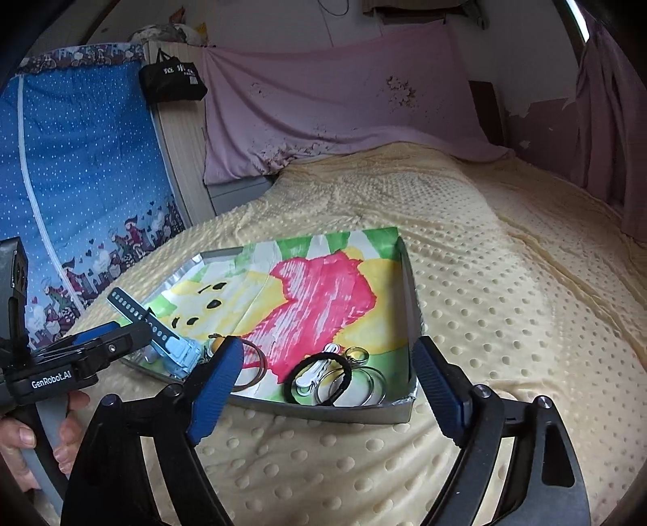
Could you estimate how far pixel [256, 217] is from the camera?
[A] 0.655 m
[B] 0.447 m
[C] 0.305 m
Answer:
[A] 0.655 m
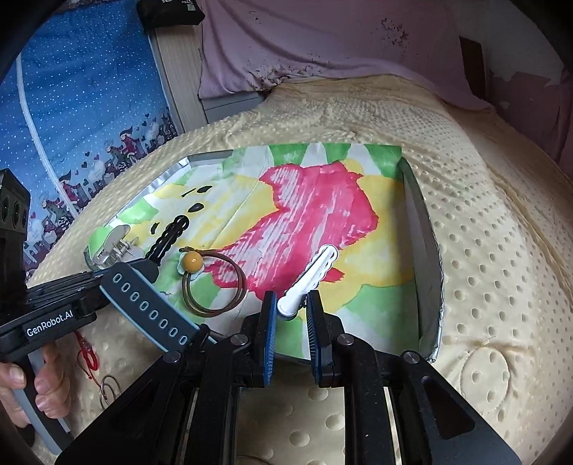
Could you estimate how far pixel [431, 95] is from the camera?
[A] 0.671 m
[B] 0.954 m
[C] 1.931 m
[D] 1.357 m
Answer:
[A] 0.671 m
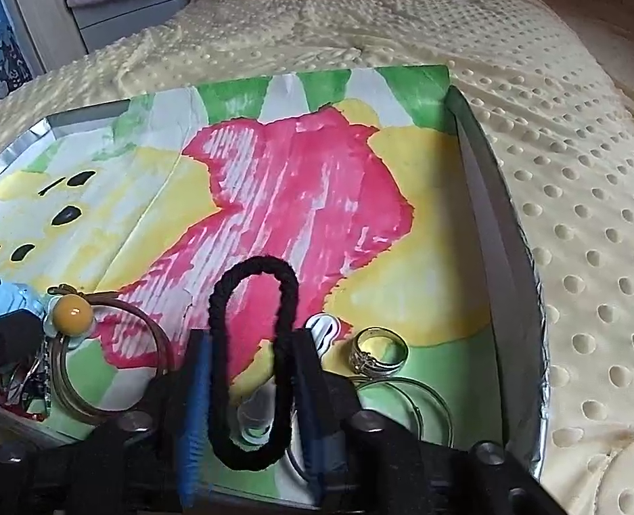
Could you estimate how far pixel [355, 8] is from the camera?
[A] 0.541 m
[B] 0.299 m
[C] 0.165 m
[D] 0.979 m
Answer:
[A] 0.541 m
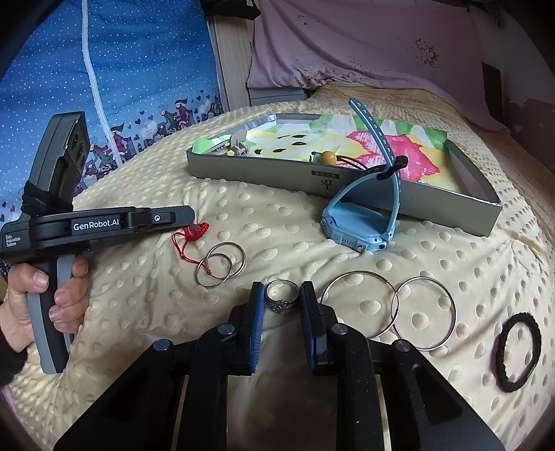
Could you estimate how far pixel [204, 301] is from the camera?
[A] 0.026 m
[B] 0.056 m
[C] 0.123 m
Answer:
[C] 0.123 m
